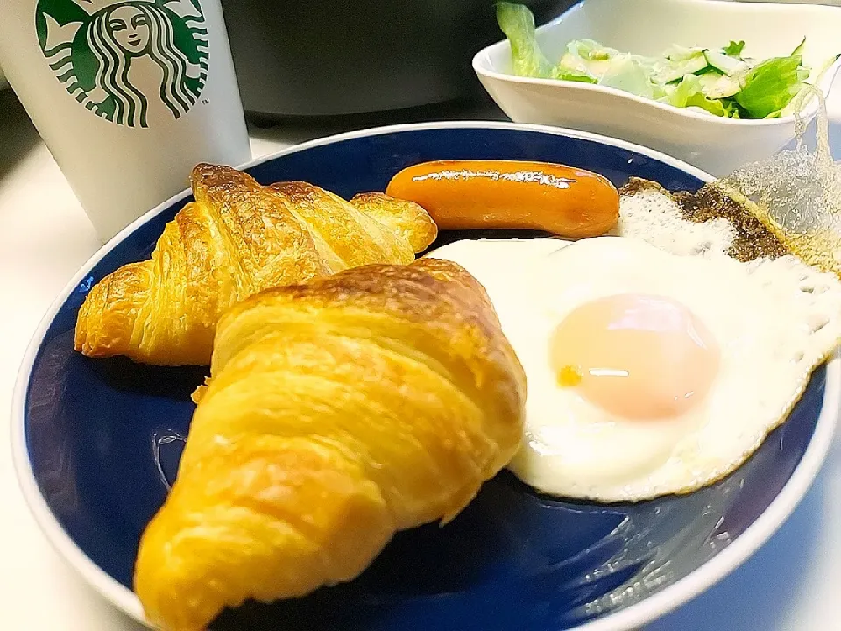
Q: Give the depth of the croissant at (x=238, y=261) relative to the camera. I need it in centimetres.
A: 38 centimeters
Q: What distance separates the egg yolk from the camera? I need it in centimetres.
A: 38 centimeters
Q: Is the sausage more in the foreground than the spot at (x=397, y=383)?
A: Nope
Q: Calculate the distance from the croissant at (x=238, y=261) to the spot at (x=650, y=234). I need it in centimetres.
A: 15 centimeters
